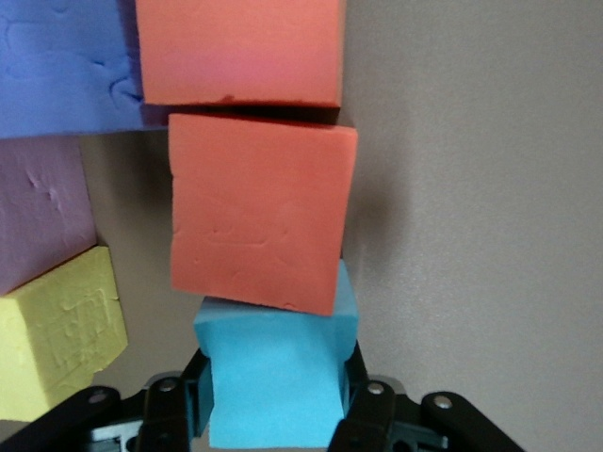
is the orange matte cube located at <262, 185> less than 10 centimetres across
Write 1 for yes and 0 for no.
1
In image coordinates, must the orange matte cube located at <262, 185> move up or down to reach the blue block located at <277, 360>?
down
